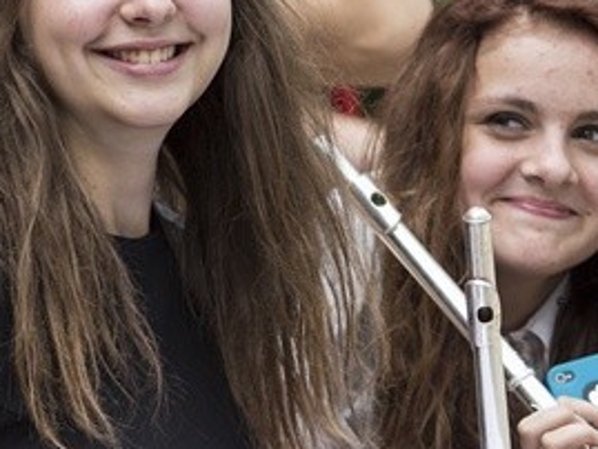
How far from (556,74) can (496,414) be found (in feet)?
3.42

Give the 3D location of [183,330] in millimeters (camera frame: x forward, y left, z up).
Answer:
(6542, 137, -125)

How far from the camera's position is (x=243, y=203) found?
6.70m

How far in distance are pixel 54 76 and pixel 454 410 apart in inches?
30.5

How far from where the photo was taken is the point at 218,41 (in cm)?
651

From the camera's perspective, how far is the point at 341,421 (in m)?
6.82

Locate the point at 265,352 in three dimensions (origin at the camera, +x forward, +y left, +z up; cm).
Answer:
(655, 4, -15)

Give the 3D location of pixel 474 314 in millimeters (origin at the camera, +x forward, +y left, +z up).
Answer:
(6253, -198, -102)

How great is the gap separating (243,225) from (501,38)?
631 mm

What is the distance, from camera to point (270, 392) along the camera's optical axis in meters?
6.52

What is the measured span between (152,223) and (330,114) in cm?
34

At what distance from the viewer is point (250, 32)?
6.75 m

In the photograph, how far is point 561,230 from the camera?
7030 mm

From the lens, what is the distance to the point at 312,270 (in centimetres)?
673

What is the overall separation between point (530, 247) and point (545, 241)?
0.03m

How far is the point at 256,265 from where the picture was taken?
21.8 feet

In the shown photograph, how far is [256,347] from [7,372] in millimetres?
508

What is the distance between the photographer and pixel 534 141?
708 centimetres
